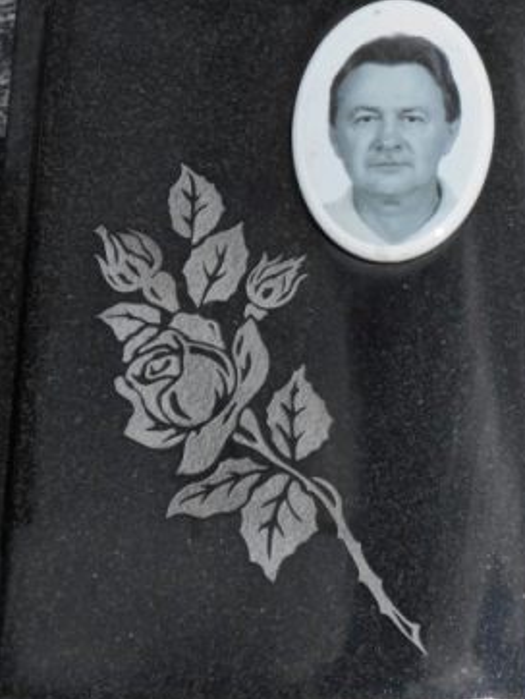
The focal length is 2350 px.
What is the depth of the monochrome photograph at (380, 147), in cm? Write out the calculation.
Edge pixels: (393, 0), (393, 263)
Physical size ≈ 13.1 cm
Size in the image = 263 − 0 = 263 px
Depth = focal length × physical size ÷ size in the image = 2350 × 13.1 ÷ 263 = 117.1 cm
